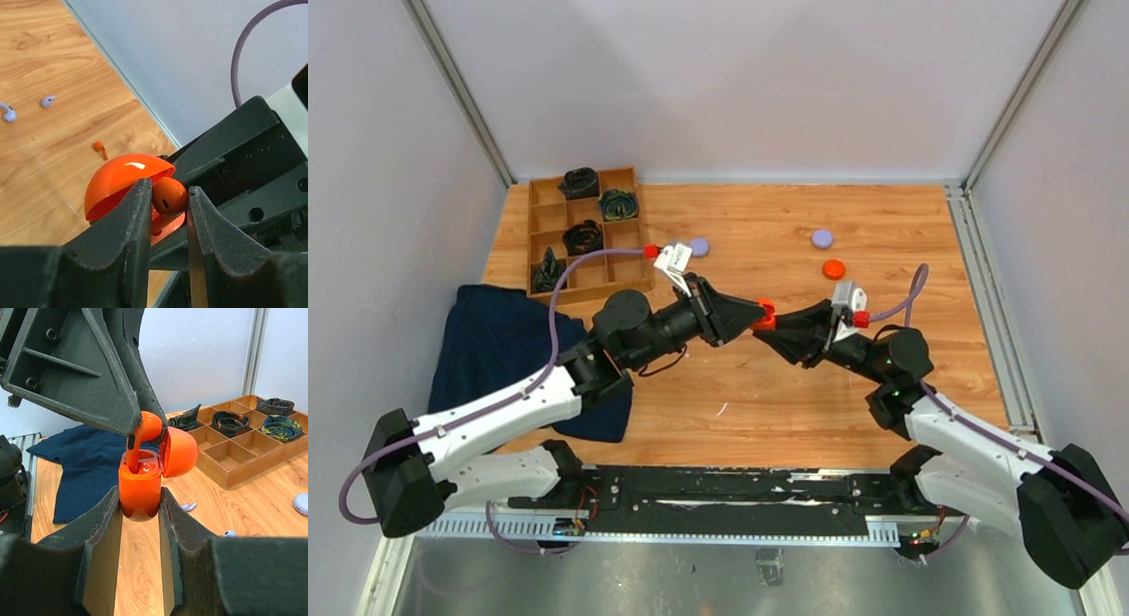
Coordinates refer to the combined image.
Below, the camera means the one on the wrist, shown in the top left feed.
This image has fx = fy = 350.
Operator: Can you tell how far the glossy orange-red plastic earbud at <170, 196> is from the camera?
(A) 3 cm
(B) 14 cm
(C) 7 cm
Robot: (B)
Operator: For the wooden table at <13, 181> and the spot at pixel <173, 137>, which is farther from the camera?
(A) the wooden table at <13, 181>
(B) the spot at pixel <173, 137>
Robot: (B)
Operator: Depth reading at the spot at pixel <238, 184>?
(A) 43 cm
(B) 82 cm
(C) 22 cm
Robot: (C)
